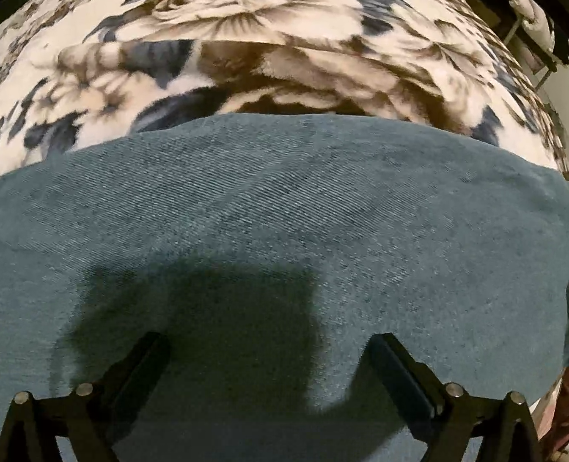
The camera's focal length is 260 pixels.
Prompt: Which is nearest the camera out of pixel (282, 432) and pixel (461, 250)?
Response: pixel (282, 432)

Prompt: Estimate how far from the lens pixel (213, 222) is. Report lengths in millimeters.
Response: about 100 millimetres

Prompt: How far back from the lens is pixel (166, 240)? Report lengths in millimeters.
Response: about 98 millimetres

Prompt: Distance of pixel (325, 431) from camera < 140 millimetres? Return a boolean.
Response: true

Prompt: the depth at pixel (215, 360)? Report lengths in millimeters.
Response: about 92 millimetres

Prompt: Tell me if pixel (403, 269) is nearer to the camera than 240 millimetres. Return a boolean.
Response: true

